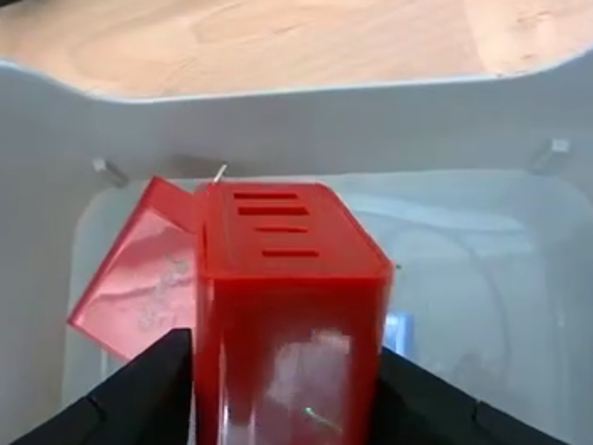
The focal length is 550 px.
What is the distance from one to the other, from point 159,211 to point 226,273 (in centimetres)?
7.8

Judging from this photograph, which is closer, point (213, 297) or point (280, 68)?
point (213, 297)

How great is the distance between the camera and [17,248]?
0.160 m

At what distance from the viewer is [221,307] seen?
0.237ft

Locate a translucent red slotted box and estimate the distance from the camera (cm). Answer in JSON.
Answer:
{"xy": [287, 354], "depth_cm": 7.6}

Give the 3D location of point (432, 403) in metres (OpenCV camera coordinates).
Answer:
(0.018, 0.025, 0.076)

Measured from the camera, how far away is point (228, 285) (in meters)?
0.071

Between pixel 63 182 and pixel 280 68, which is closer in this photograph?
pixel 63 182

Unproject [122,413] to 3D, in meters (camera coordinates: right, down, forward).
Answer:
(-0.022, 0.024, 0.065)

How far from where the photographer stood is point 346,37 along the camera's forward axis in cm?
21.2

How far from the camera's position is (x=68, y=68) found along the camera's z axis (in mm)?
217

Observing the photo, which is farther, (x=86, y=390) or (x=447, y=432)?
(x=86, y=390)

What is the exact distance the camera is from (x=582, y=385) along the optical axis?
0.178 meters

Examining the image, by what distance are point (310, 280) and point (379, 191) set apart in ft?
0.411

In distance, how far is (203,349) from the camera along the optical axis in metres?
0.075

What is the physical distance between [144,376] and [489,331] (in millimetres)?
134

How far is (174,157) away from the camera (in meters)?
0.183

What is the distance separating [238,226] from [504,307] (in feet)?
0.408

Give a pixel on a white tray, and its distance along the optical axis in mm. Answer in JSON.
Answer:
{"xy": [7, 171], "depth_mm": 150}
